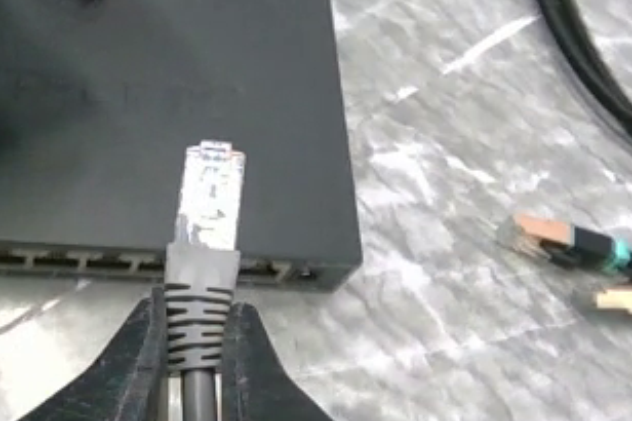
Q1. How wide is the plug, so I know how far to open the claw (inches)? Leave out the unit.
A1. 0.5

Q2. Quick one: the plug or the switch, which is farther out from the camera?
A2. switch

